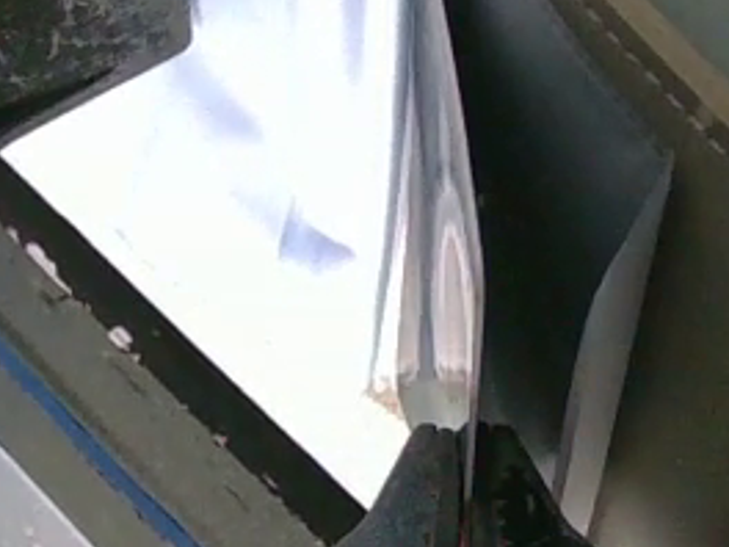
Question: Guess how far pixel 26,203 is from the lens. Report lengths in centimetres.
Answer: 26.8 cm

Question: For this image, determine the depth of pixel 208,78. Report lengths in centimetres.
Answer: 17.2 cm

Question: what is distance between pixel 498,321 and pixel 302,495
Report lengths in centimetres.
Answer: 10.9 cm

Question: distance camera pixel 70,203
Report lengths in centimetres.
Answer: 24.9 cm

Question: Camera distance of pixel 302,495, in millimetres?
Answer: 242 mm

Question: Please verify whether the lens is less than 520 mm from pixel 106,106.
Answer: yes

